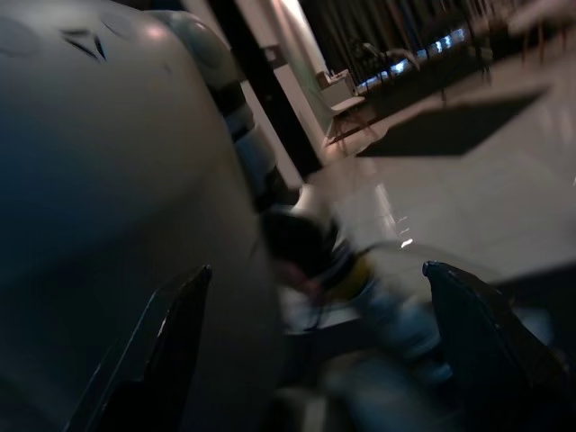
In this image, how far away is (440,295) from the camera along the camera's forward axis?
0.324ft

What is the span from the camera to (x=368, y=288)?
0.39 meters

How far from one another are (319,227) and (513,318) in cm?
28.6

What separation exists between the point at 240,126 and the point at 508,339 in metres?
0.34

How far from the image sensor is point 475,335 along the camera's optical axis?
0.276 feet

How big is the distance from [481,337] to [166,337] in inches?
2.72

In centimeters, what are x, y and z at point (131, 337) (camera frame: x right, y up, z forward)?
(-3.3, -2.6, 7.6)

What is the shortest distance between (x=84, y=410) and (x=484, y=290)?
0.286 feet

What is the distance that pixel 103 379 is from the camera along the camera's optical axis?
0.07 m

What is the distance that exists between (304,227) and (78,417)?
305 mm

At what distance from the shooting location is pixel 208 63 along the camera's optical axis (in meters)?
0.34

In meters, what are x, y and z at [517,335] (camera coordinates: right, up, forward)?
(0.047, -0.025, 0.074)

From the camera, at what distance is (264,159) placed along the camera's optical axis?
38.8cm

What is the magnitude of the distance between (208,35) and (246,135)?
0.327ft

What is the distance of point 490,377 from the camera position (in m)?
0.07

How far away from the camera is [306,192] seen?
396 millimetres

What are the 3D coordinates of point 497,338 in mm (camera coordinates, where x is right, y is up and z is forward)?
(44, -27, 78)

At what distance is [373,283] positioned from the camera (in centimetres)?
39.7
